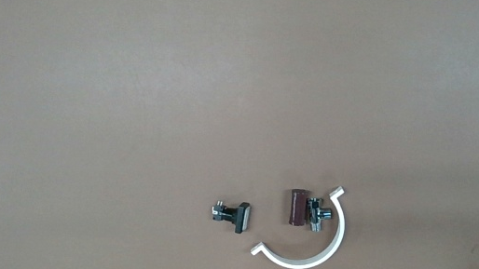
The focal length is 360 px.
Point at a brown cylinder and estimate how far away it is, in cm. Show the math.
Position in the image: (298, 194)
Edges: (297, 226), (300, 188)
Size in the image = √((300 − 297)² + (226 − 188)²) = 38 px
Actual size ≈ 6.5 cm
Distance = focal length × actual size ÷ size in the image = 360 × 6.5 ÷ 38 = 61.6 cm
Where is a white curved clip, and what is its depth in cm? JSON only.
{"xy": [310, 262], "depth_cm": 65.0}
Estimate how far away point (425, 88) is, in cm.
60.2
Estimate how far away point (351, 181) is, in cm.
63.7
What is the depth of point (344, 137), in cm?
62.4
